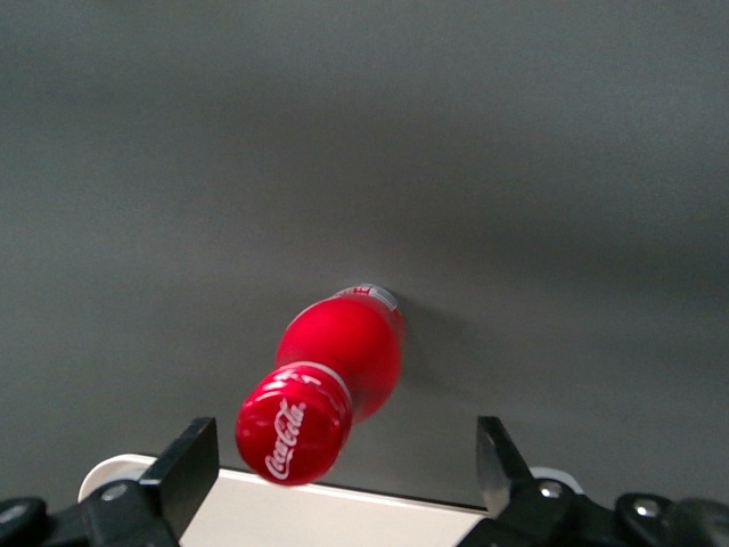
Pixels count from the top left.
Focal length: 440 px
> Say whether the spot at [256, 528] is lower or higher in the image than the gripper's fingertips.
In the image, the spot at [256, 528] appears lower than the gripper's fingertips.
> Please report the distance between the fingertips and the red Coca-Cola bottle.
Roughly 3.6cm.
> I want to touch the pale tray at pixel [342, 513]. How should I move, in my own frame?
Shift 1.0cm to the left, 12.7cm down and 12.7cm forward.
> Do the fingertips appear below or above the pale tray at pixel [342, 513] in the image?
The fingertips appear above the pale tray at pixel [342, 513] in the image.
